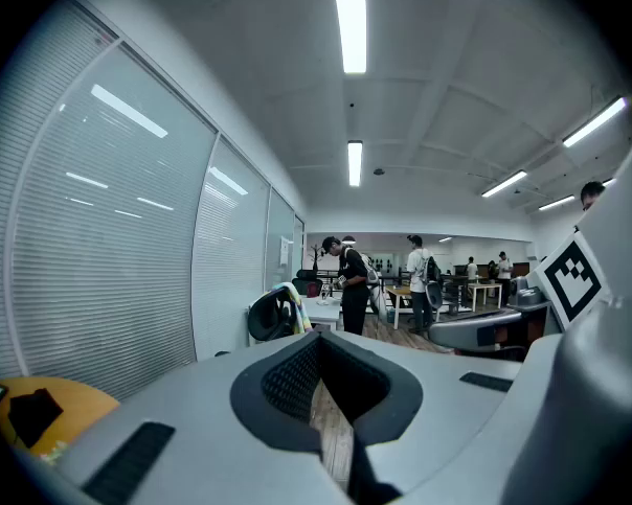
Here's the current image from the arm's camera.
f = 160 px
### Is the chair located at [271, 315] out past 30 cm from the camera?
Yes

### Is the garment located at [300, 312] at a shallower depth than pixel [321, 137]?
Yes

